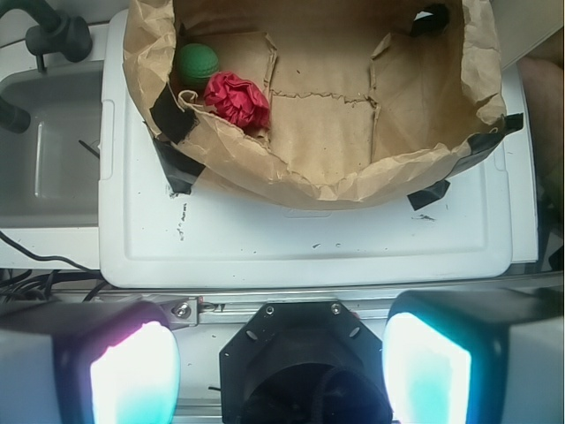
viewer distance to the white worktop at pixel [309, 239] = 0.305 m
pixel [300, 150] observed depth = 0.292 m
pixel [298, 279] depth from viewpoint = 0.302 m
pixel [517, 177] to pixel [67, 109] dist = 0.539 m
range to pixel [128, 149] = 0.314 m
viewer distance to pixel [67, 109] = 0.343 m
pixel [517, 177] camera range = 0.307 m
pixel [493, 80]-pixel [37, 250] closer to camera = pixel [493, 80]
